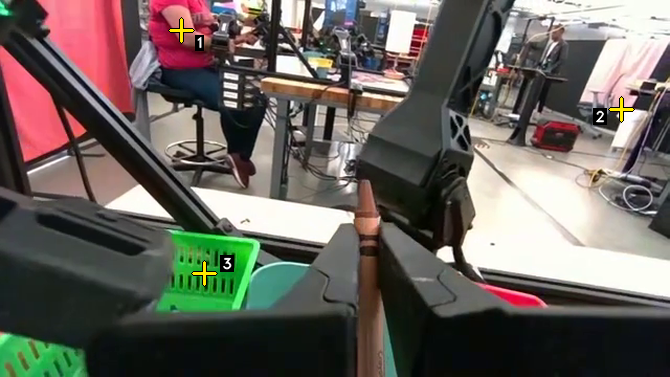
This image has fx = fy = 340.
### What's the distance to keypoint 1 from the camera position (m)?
1.47

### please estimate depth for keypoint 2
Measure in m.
4.18

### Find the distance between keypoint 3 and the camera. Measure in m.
0.28

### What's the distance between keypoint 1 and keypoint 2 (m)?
5.03

